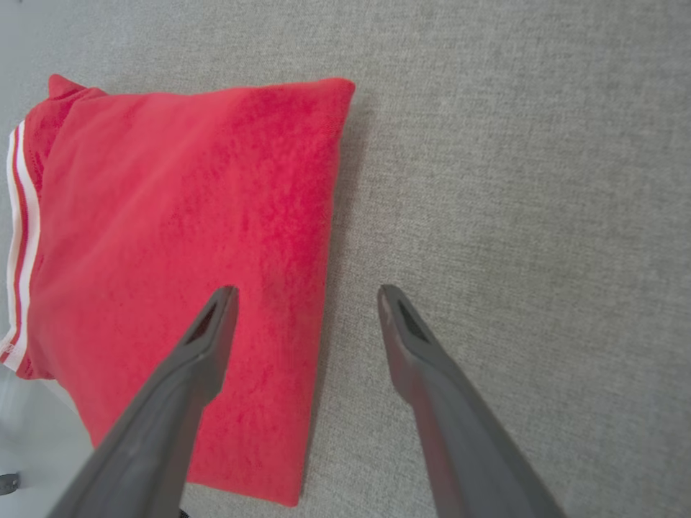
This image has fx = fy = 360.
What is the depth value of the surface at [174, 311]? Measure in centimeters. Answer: The surface at [174, 311] sits about 14.4 cm away.
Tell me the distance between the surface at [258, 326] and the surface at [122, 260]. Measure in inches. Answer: I get 2.8 in.
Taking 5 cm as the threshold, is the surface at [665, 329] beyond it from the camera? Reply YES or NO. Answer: YES.
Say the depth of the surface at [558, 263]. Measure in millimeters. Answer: It's roughly 108 mm from the lens.
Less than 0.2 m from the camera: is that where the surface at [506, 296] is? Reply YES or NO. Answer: YES.
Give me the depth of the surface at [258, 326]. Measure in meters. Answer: 0.134 m from the camera.
